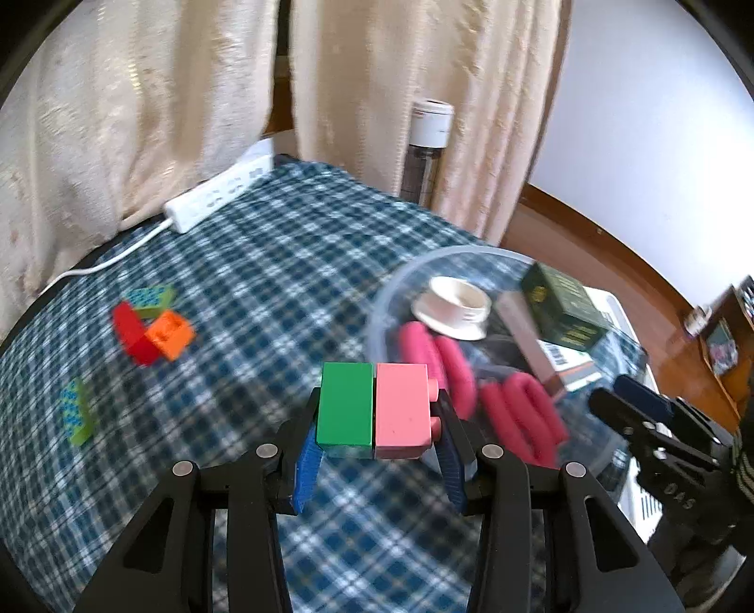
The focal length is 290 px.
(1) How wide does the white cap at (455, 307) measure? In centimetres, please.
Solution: I'd estimate 5.8 centimetres.
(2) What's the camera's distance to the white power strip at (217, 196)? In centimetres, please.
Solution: The white power strip at (217, 196) sits about 33.6 centimetres away.
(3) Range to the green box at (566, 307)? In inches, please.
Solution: I'd say 7.1 inches.
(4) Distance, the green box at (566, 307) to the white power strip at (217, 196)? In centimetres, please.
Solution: Straight line: 42.7 centimetres.
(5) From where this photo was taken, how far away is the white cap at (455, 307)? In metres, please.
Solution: Roughly 0.208 metres from the viewpoint.
